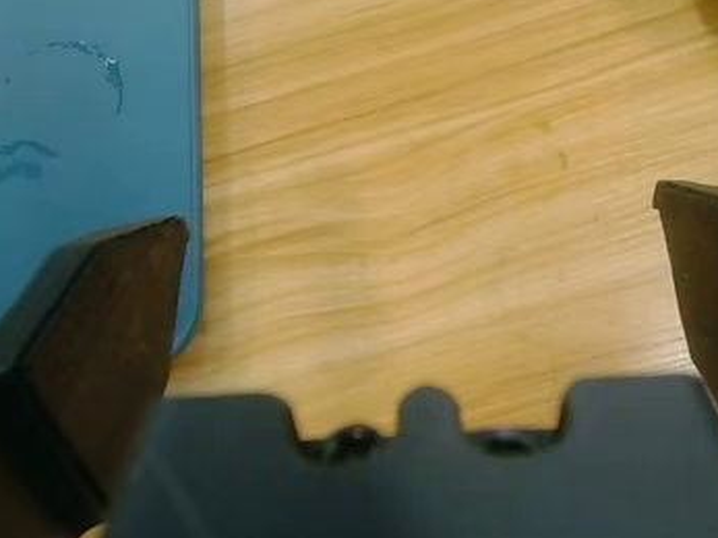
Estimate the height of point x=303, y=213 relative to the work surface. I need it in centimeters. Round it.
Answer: 0 cm
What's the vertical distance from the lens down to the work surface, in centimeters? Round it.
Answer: 27 cm
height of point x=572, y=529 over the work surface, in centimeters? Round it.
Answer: 22 cm
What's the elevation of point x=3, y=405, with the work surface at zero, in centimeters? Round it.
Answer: 20 cm
